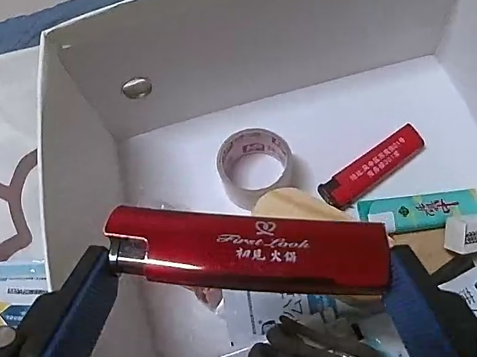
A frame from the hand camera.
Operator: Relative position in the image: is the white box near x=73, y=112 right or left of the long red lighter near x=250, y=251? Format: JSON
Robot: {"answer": "left"}
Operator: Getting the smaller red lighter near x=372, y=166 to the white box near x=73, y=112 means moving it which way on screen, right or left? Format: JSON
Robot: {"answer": "left"}
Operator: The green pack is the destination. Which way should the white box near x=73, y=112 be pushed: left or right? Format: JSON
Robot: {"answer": "right"}
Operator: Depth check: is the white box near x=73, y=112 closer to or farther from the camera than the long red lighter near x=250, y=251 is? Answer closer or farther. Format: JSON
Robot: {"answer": "farther"}
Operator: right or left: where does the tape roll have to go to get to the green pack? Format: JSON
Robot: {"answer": "right"}
